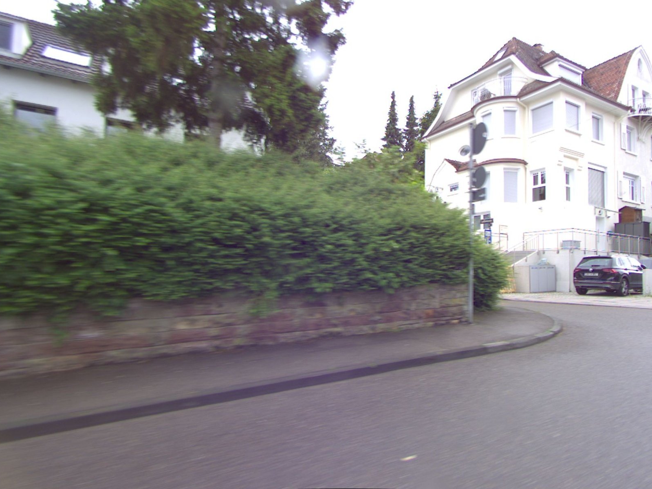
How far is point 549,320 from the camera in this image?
7895mm

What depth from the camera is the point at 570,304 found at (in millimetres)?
11626

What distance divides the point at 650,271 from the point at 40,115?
2052 centimetres

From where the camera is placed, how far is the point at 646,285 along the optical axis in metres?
15.8

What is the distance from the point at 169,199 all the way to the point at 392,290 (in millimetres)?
3803

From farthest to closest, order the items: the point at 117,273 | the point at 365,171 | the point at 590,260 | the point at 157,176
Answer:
the point at 590,260 → the point at 365,171 → the point at 157,176 → the point at 117,273

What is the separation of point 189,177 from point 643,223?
85.7ft

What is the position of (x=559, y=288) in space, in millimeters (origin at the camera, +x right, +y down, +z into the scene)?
(10891, 1981, 18062)

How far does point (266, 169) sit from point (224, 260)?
1.92m

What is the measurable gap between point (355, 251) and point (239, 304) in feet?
6.42

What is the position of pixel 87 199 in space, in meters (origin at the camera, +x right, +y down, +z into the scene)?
(-2.73, -0.50, 4.79)

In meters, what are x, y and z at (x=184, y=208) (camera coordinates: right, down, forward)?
(-1.85, -0.45, 5.40)

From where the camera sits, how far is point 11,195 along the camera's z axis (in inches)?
176

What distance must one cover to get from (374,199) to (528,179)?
19.5m

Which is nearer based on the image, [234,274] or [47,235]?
[47,235]

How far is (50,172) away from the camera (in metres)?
4.79

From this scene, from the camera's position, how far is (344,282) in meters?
6.41

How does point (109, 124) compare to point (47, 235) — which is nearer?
point (47, 235)

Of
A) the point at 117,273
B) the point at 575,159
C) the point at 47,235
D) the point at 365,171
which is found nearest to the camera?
the point at 47,235

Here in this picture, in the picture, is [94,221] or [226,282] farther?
[226,282]

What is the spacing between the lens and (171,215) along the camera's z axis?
17.1 ft

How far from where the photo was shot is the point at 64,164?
5.17 meters

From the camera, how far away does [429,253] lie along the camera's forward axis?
23.6 ft
